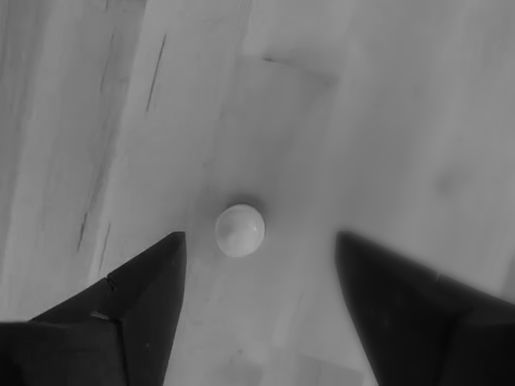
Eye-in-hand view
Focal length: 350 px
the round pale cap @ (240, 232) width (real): 1.8 cm
